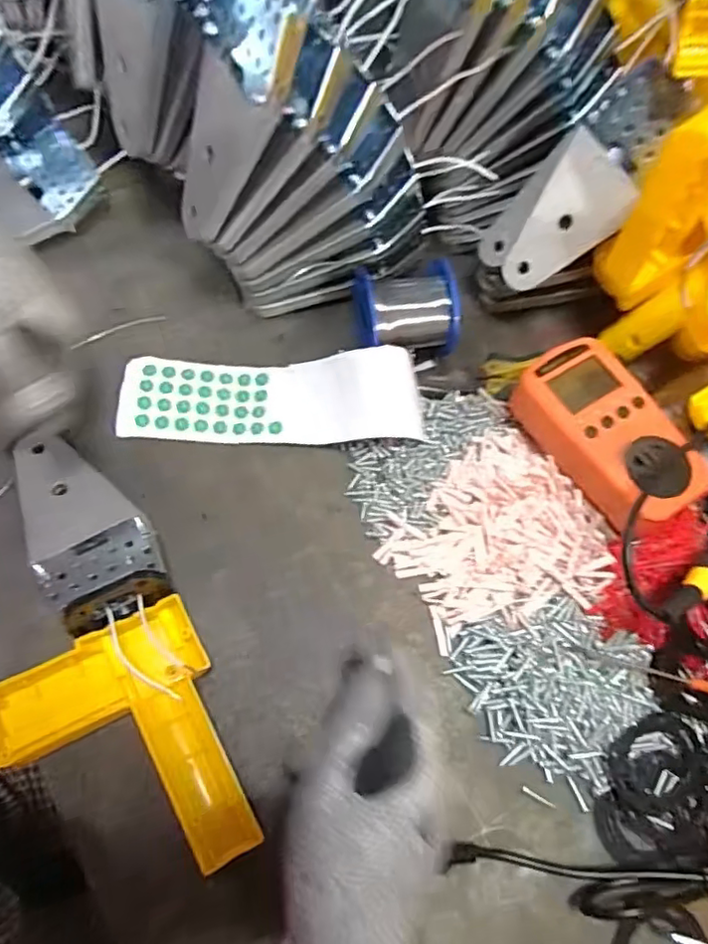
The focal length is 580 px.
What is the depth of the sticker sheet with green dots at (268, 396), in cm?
40.2
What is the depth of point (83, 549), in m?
0.343
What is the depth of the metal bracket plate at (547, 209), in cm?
40.7
